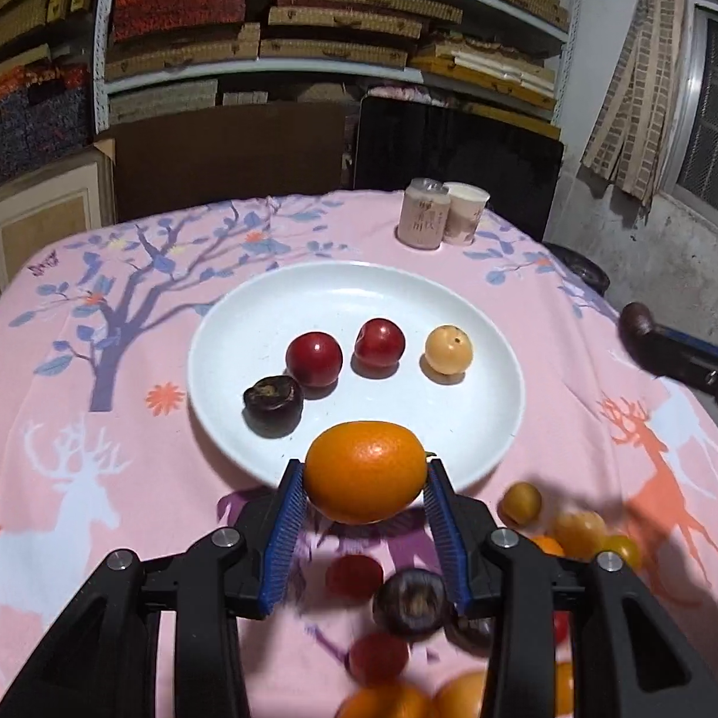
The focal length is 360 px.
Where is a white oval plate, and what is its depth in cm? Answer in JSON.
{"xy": [228, 347], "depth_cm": 27.2}
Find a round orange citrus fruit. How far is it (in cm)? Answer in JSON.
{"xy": [366, 471], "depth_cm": 10.3}
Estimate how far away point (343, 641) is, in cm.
15.7
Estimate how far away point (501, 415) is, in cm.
25.2
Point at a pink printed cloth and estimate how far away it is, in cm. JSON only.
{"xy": [76, 464], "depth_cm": 19.6}
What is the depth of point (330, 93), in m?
1.021
